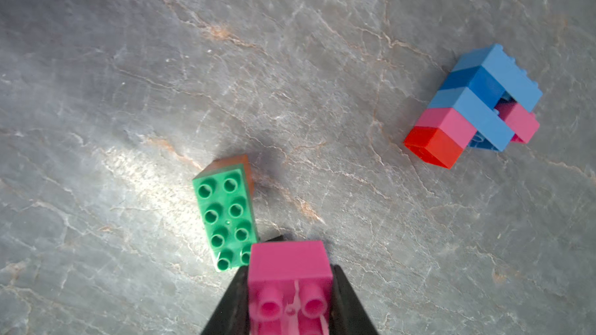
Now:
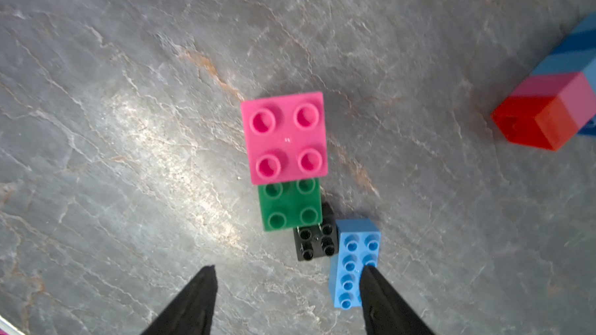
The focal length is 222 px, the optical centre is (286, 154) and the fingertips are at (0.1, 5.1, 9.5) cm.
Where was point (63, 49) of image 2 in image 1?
[53, 153]
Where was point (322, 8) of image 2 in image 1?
[249, 88]
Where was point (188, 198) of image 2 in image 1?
[165, 251]
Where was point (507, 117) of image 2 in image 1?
[412, 146]
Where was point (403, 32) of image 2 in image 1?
[316, 94]
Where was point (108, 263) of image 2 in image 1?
[105, 316]
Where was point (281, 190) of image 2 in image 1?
[223, 241]
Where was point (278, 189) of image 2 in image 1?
[221, 241]
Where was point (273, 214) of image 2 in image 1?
[219, 259]
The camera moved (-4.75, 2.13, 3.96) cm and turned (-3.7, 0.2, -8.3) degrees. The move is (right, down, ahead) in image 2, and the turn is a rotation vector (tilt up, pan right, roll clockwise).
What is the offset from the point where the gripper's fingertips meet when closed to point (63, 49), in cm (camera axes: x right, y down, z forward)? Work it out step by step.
Same point in image 1: (53, 153)
Lens distortion: small, but non-square pixels can throw off triangulation
Depth ≈ 13.9 cm
Right of the camera ≈ -14.1 cm
Down from the camera ≈ -6.2 cm
Offset = (right, down, depth) - fingertips = (-14.1, -6.2, 13.9) - (0.1, 5.1, 9.5) = (-14.2, -11.3, 4.4) cm
Would the fingertips close on that exact spot? no
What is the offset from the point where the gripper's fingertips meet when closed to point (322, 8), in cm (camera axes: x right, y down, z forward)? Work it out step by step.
Same point in image 1: (249, 88)
Lens distortion: small
Corrected for the turn = (249, 88) rotated by (3.7, -0.2, 8.3) degrees = (259, 67)
Shift in x = 259 - 322 = -63 px
Pixels from centre = 259 - 286 = -27 px
Depth = (focal length * move right - pixels from centre * move ahead) / shift = (222 * (-4.75) - (-27) * 3.96) / (-63) = (-1054.5 - (-106.92)) / (-63) = -947.58 / (-63) = 15.0 cm
Right of the camera ≈ 2.4 cm
Down from the camera ≈ -9.3 cm
Offset = (right, down, depth) - fingertips = (2.4, -9.3, 15.0) - (0.1, 5.1, 9.5) = (2.3, -14.4, 5.5) cm
Would the fingertips close on that exact spot? no
